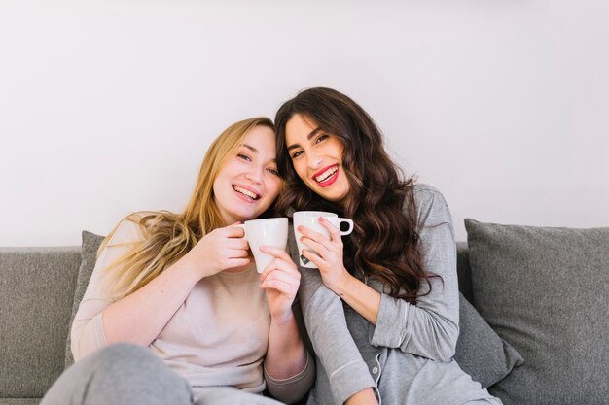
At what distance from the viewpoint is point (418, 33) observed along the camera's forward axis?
176 centimetres

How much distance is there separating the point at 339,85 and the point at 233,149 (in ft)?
1.87

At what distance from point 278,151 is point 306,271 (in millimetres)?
376

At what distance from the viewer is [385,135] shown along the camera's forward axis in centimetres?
177

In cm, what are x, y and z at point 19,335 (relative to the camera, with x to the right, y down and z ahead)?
(-82, 39, 138)

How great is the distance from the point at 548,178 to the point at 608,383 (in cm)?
80

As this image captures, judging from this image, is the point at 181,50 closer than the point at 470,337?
No

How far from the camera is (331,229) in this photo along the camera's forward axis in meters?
1.13

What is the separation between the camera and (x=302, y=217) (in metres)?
1.12

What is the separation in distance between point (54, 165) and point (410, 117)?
127 centimetres

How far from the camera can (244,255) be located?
3.85ft

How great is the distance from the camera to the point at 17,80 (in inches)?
63.4

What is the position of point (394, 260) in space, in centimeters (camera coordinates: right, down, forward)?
(24, 16, 127)

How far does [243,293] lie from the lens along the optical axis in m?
1.29

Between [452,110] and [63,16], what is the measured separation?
4.63ft

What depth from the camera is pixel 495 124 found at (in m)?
1.80

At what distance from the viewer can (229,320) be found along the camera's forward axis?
4.07 feet

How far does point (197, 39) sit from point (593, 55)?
1.49m

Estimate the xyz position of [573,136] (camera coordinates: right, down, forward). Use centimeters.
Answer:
(103, -25, 183)
